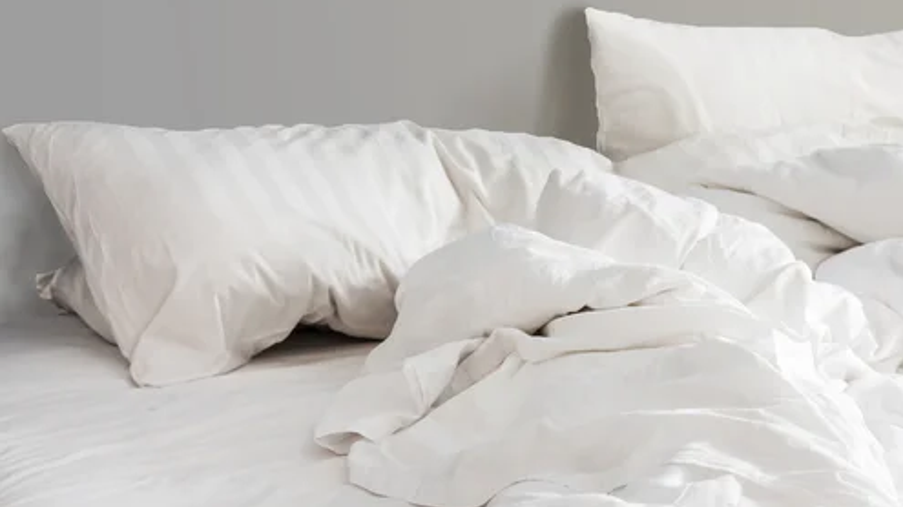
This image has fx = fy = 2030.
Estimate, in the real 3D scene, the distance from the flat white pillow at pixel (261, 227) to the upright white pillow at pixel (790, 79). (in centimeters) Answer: 97.4 centimeters
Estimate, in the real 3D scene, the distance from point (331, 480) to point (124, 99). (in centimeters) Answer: 83.3 centimeters
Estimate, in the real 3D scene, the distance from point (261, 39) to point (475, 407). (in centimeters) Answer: 83.8 centimeters
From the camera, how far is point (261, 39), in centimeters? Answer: 285.7 centimeters
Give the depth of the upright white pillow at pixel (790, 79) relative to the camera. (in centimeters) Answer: 313.0 centimeters
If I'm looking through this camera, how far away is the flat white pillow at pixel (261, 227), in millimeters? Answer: 2538 millimeters
